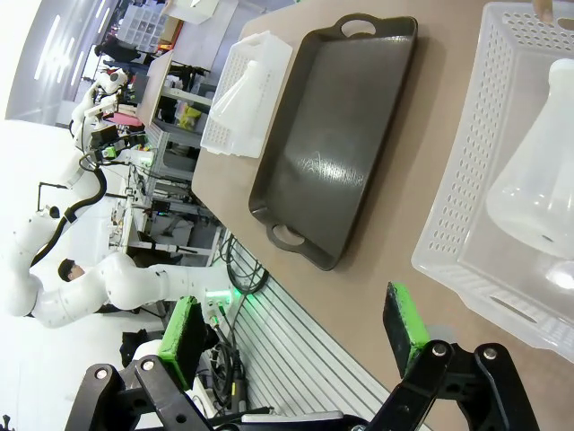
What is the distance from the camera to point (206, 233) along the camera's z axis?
312.1cm

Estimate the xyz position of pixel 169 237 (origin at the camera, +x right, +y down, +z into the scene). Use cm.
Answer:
(-126.9, 16.0, 336.0)

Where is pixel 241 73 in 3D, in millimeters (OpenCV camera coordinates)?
(-122, -395, 796)

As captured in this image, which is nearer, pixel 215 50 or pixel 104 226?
pixel 104 226

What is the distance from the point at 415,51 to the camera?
1.305 feet

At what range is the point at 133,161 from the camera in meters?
2.529

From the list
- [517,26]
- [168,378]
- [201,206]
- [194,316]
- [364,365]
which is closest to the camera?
[168,378]

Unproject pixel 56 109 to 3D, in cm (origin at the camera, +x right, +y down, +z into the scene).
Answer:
(-321.8, -156.3, 352.8)

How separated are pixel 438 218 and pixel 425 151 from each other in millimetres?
131

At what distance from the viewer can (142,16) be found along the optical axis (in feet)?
12.941

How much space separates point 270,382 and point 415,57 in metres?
0.804

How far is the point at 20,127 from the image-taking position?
2211 mm

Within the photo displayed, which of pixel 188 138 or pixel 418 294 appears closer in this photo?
pixel 418 294

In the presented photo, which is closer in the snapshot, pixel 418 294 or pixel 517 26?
pixel 517 26

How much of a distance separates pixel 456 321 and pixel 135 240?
275.6 cm

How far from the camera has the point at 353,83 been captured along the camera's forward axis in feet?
1.608

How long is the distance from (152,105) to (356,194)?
2.061 m

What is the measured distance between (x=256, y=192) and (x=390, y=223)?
1.035 ft

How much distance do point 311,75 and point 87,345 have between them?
9.400 ft

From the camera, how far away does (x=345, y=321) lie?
1.468 feet

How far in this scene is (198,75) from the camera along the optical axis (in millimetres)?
3975

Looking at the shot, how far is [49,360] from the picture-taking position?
1981 mm

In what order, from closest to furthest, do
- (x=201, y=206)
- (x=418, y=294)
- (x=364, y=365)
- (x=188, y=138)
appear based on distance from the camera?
(x=418, y=294) → (x=364, y=365) → (x=188, y=138) → (x=201, y=206)
